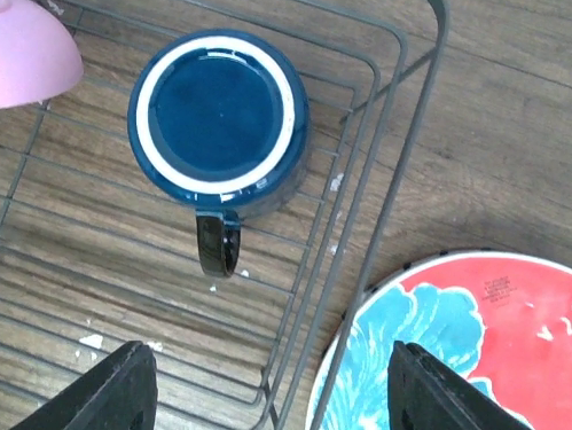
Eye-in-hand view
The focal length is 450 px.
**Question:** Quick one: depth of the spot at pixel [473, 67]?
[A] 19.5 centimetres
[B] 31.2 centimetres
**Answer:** B

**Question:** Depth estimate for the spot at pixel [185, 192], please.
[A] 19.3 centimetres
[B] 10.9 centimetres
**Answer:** A

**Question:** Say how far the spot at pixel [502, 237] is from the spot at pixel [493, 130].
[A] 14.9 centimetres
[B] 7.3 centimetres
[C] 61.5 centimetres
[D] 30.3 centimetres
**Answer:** B

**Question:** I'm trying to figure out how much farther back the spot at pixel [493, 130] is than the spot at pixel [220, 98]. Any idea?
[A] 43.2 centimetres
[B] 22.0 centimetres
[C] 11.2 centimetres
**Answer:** C

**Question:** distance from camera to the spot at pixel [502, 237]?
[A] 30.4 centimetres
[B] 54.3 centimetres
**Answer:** A

